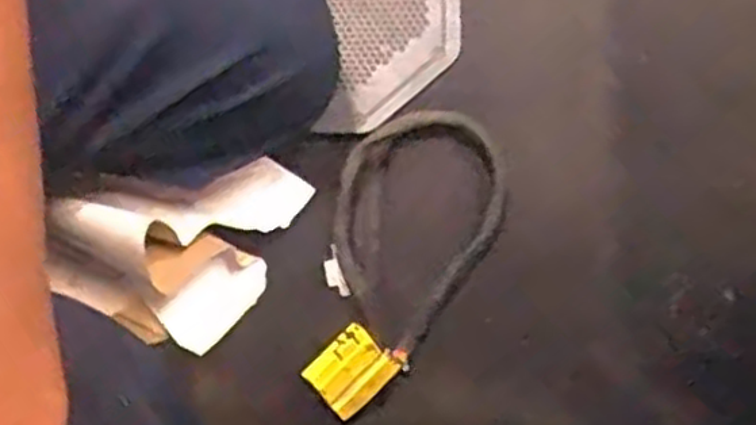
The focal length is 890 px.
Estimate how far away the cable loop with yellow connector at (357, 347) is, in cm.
61.1
